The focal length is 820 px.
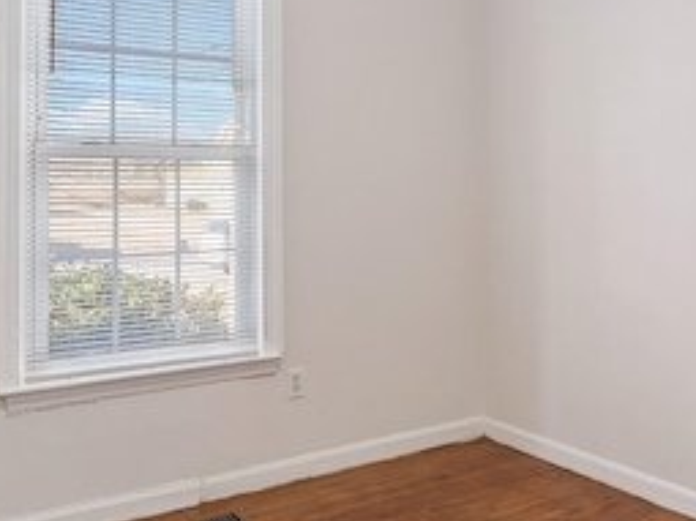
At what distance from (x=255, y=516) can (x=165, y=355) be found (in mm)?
685

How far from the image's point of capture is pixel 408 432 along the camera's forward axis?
3.78 metres

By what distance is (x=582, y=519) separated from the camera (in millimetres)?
2978

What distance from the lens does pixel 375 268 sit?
3.66 meters

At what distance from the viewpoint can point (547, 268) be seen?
3.56 metres

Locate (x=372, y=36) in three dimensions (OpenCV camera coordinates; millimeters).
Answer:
(120, -998, 3564)

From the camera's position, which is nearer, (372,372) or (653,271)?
(653,271)

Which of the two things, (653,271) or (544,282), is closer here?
(653,271)

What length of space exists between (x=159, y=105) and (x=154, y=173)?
0.26 metres

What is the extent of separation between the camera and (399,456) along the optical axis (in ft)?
12.2

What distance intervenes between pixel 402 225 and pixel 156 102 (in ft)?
3.92

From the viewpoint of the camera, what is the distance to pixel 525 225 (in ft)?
12.0

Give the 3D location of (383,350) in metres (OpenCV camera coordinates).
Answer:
(0.18, 0.39, 3.70)

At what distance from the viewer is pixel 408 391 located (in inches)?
149

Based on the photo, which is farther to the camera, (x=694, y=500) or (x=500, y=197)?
(x=500, y=197)

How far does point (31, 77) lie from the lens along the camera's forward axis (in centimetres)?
294

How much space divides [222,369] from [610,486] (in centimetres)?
161

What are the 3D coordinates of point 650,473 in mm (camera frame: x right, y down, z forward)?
(1173, 812, 3104)

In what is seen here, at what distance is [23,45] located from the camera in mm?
2898

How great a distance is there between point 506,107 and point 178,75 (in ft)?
4.87

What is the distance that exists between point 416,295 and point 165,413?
1197 millimetres
